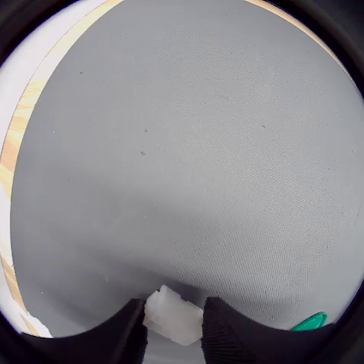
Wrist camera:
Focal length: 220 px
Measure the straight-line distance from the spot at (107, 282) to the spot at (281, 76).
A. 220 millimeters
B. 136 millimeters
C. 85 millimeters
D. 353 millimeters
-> B
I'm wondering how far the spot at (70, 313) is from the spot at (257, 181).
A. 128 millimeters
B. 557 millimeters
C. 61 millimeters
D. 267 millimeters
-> A
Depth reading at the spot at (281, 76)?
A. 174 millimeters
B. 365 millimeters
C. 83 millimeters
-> C
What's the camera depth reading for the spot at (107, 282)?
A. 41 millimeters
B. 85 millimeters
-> B
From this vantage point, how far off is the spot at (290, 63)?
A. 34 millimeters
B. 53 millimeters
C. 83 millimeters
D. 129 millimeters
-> C
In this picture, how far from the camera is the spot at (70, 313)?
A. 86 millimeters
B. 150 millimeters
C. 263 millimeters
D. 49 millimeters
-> A
